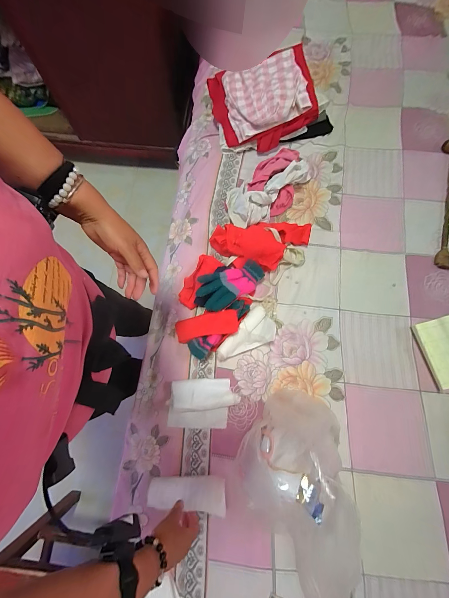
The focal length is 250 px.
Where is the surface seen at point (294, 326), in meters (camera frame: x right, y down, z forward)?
(0.195, 0.076, 0.687)

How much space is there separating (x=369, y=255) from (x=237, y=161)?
0.52 m

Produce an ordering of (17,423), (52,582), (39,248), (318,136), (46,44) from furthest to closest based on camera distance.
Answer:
(46,44), (318,136), (52,582), (39,248), (17,423)

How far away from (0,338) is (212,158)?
0.82 metres

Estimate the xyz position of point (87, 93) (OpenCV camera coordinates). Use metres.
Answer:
(-0.696, -1.041, 1.251)

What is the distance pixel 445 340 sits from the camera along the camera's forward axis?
67.7 cm

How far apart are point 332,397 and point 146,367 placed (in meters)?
0.50

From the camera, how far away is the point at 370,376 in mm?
663

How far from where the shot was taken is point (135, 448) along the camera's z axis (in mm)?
607

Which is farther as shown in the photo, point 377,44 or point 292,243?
point 377,44

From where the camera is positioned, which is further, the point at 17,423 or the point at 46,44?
the point at 46,44

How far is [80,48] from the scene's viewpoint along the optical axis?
1.06 meters

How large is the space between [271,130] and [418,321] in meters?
0.72

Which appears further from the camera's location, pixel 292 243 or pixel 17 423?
pixel 292 243

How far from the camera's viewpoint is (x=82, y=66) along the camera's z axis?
1.13 m

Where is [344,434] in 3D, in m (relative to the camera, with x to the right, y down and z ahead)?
(0.304, 0.342, 0.622)

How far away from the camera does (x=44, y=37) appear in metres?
1.02

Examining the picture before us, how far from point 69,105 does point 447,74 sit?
1704 mm

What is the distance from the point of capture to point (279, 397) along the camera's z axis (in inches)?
21.64

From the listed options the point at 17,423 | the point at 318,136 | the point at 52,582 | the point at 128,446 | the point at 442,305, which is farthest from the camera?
the point at 318,136

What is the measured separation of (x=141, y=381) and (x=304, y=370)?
1.424 feet

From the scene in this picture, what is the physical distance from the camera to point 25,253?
0.604 feet

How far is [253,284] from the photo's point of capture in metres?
0.68
